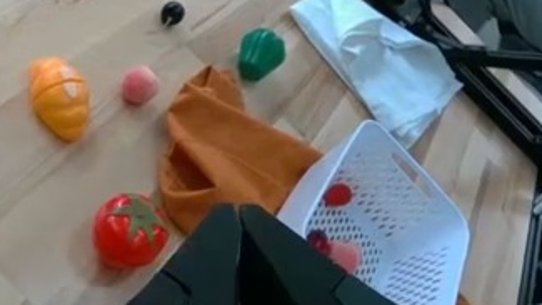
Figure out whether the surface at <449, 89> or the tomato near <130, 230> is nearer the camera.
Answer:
The tomato near <130, 230>.
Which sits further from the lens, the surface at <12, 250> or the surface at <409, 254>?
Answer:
The surface at <409, 254>.
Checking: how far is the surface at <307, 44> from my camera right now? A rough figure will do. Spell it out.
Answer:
Sixty-nine centimetres.
